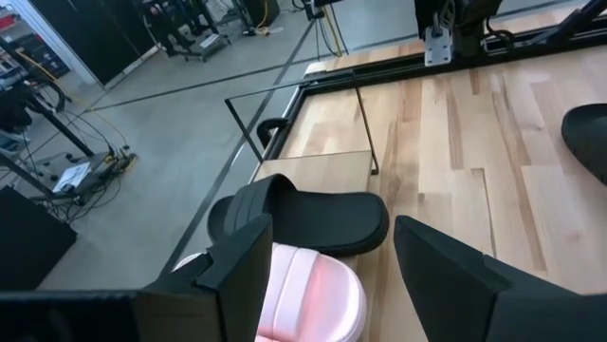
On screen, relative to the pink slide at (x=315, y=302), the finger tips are higher.
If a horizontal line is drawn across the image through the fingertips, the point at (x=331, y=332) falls below it.
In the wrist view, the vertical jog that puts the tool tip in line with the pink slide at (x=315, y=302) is 167 millimetres down.
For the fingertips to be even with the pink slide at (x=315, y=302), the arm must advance 145 millimetres.
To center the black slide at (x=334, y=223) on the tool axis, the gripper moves 22 millimetres right and 125 millimetres down.
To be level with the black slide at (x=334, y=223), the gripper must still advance 227 millimetres.
